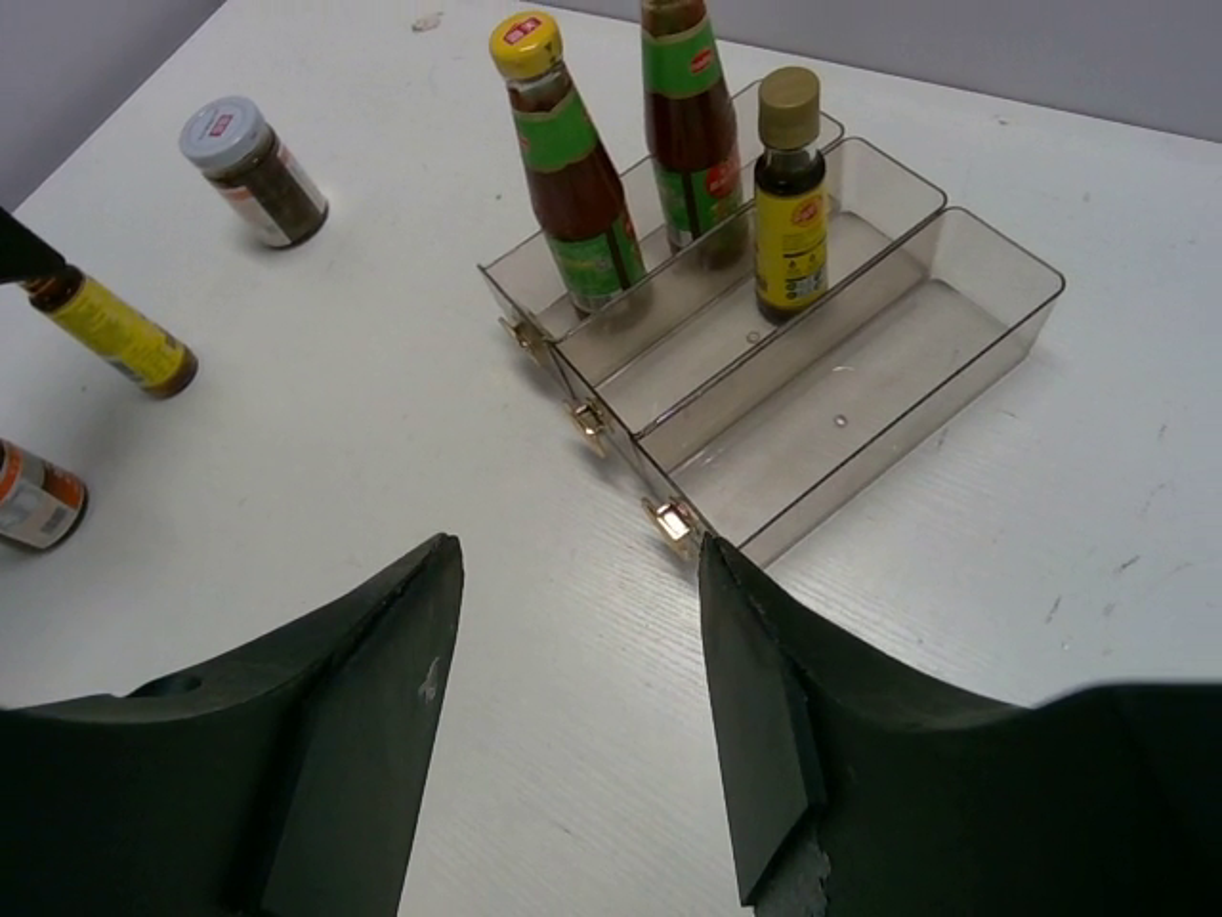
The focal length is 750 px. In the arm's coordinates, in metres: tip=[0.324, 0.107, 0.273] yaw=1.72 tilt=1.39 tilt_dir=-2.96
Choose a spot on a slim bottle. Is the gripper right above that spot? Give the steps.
Slim bottle: pixel (579, 205)
Spot straight below the gripper: (704, 745)
Offset right in the image ≈ -0.041 m
Offset up in the image ≈ 0.259 m
Image right, in the arm's axes = (cos(yaw), sin(yaw)) = (cos(1.72), sin(1.72)) = (-0.149, 0.989)
Image up, in the arm's axes = (-sin(yaw), cos(yaw)) = (-0.989, -0.149)
Move = offset right × image right + offset up × image up = -0.041 × (-0.149, 0.989) + 0.259 × (-0.989, -0.149) = (-0.250, -0.079) m
Target = tip + move = (0.324, 0.107) + (-0.250, -0.079) = (0.074, 0.028) m
Length of the move = √((-0.250)² + (-0.079)²) = 0.262 m
Lined up (within 0.02 m)? 0.262 ≥ 0.02, so no
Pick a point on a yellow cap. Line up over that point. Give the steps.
Yellow cap: pixel (524, 46)
Spot straight below the gripper: (704, 745)
Offset right in the image ≈ -0.046 m
Offset up in the image ≈ 0.268 m
Image right, in the arm's axes = (cos(yaw), sin(yaw)) = (cos(1.72), sin(1.72)) = (-0.149, 0.989)
Image up, in the arm's axes = (-sin(yaw), cos(yaw)) = (-0.989, -0.149)
Move = offset right × image right + offset up × image up = -0.046 × (-0.149, 0.989) + 0.268 × (-0.989, -0.149) = (-0.258, -0.085) m
Target = tip + move = (0.324, 0.107) + (-0.258, -0.085) = (0.066, 0.022) m
Length of the move = √((-0.258)² + (-0.085)²) = 0.272 m
Lined up already (within 0.02 m)? 0.272 ≥ 0.02, so no
